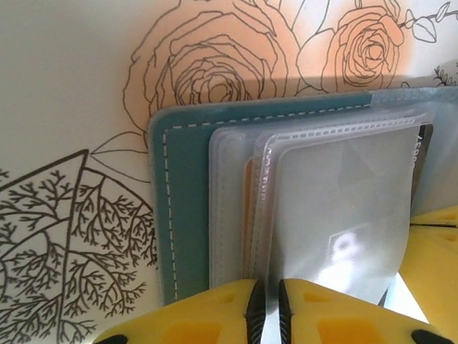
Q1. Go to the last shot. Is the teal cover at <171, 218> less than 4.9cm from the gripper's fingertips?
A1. Yes

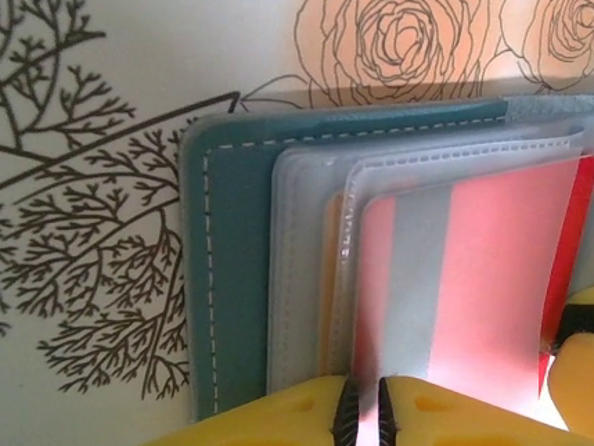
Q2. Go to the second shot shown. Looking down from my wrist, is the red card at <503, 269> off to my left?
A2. No

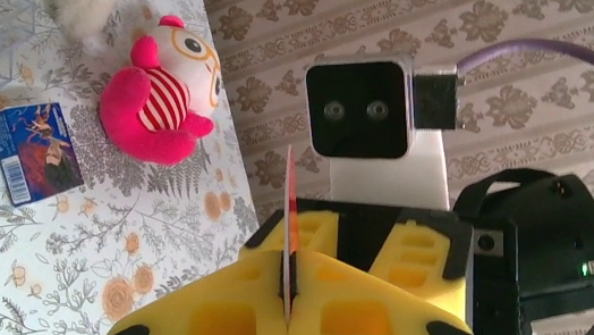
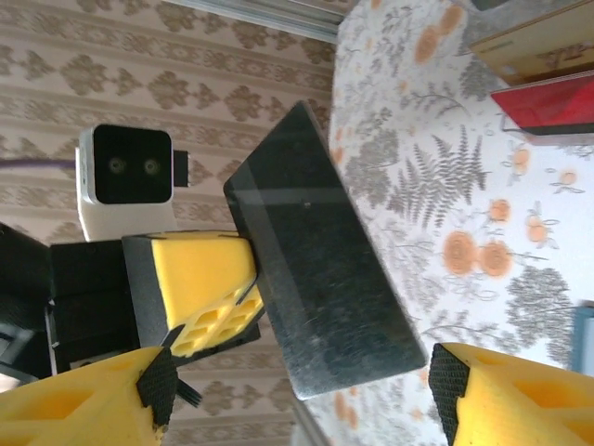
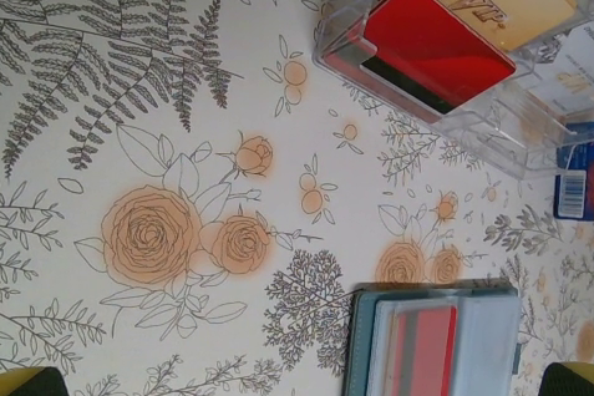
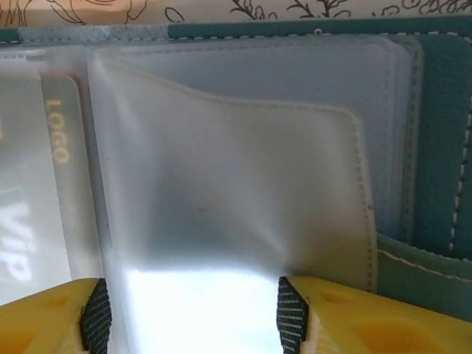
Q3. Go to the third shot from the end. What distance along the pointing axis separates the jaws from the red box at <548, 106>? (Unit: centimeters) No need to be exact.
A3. 16cm

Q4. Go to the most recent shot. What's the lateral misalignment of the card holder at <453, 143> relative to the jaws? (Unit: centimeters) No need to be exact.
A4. 4cm right

